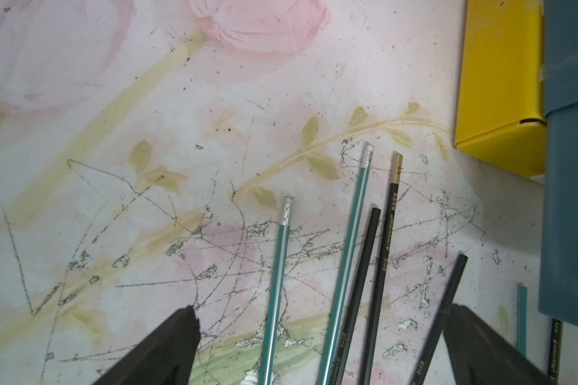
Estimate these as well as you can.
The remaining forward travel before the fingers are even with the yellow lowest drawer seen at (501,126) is 5.2 in.
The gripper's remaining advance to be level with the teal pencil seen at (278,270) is 2.8 in.
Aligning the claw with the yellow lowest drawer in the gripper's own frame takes 5.4 in right and 1.1 in up.
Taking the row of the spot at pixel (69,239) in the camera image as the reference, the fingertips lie below it.
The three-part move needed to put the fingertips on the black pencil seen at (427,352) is 3.3 in right, 4.8 in down and 2.5 in forward.
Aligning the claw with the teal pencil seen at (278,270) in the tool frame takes 1.2 in left and 1.9 in down.
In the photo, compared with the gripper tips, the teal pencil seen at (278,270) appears higher.
